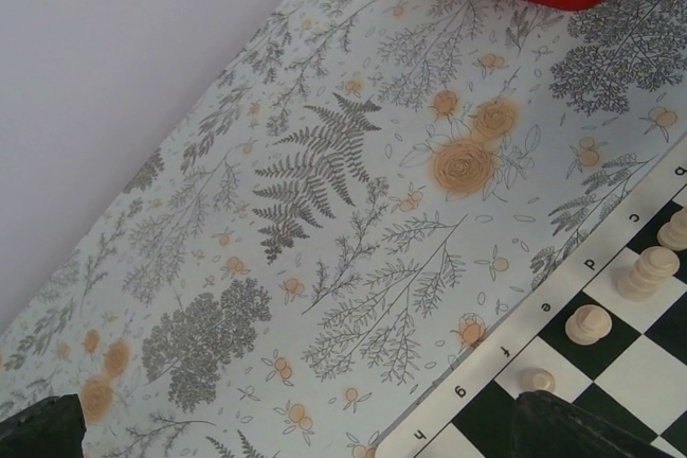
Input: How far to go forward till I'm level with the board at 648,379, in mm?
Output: 126 mm
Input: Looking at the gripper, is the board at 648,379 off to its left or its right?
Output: right
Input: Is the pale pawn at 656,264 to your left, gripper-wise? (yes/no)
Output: no
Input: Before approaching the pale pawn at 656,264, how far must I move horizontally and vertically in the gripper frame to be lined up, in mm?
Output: 178 mm right, 27 mm down
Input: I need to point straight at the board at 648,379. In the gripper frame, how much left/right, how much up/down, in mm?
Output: 194 mm right, 95 mm down
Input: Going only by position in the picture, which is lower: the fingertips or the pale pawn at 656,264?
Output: the fingertips
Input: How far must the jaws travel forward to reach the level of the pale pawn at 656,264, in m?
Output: 0.130 m
